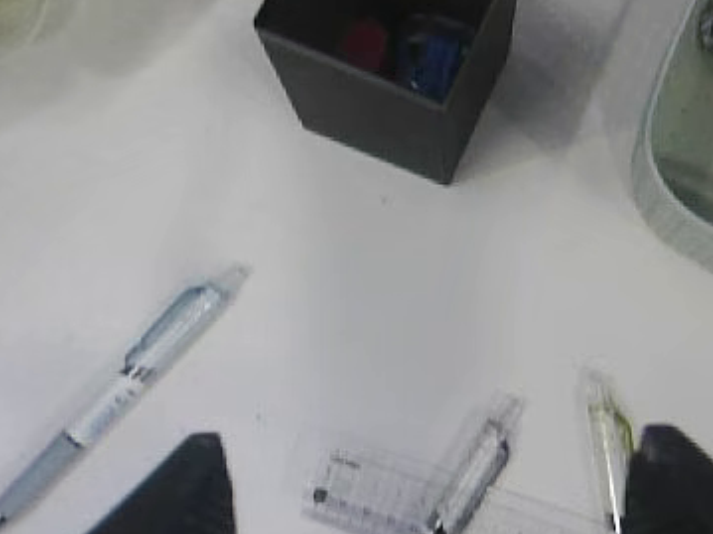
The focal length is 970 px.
fingertips → the pen holder @ (384, 16): 32.9 centimetres.
